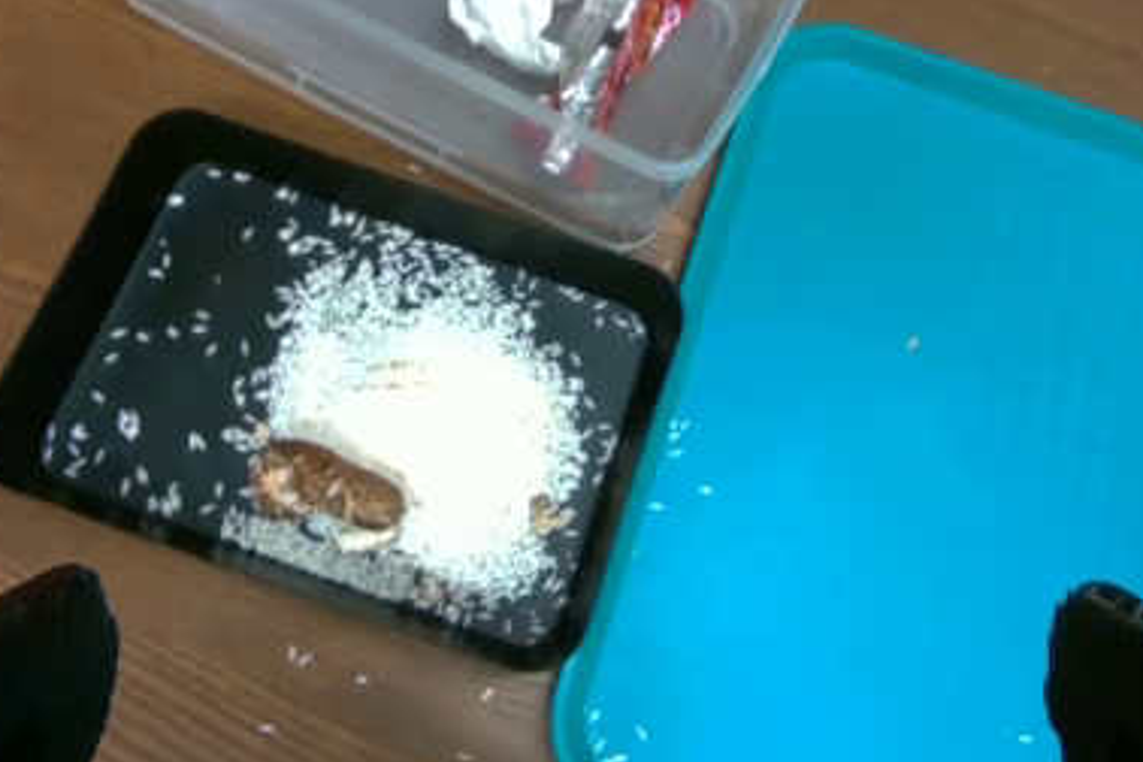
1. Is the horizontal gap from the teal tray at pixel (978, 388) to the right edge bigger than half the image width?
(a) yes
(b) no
(b) no
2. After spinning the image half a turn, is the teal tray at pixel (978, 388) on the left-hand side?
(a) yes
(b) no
(a) yes
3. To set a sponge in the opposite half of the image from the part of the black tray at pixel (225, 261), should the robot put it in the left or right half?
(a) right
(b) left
(a) right
